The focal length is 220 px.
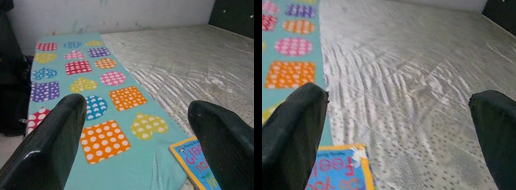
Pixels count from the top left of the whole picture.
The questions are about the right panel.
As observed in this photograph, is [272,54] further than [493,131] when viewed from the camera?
Yes

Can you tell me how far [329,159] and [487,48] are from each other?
1058 millimetres

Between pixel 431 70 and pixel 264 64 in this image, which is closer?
pixel 264 64

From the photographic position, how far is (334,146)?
48.0cm

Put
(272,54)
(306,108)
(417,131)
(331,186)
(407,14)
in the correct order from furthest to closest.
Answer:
1. (407,14)
2. (272,54)
3. (417,131)
4. (331,186)
5. (306,108)

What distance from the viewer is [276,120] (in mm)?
66

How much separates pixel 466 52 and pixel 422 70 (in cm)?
36.0

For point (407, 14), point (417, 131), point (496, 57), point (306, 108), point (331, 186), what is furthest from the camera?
point (407, 14)

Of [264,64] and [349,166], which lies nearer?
[349,166]

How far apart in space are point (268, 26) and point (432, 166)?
30.90 inches

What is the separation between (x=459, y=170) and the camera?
52.1 centimetres

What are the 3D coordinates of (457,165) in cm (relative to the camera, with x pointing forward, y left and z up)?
(53.0, -16.2, -16.8)

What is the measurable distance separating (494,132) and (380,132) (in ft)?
1.572

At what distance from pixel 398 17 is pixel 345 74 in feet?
2.246

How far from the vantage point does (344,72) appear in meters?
0.715

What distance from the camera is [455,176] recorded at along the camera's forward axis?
19.93 inches

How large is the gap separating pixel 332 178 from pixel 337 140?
0.097 meters

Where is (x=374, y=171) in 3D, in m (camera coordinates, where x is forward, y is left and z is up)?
(0.469, 0.030, -0.162)

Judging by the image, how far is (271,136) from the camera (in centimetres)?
6.0

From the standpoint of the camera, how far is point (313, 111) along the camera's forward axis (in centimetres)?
8.2

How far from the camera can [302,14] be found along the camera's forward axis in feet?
3.212

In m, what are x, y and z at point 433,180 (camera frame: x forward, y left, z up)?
(0.486, -0.097, -0.185)

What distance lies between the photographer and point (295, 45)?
77.4 cm
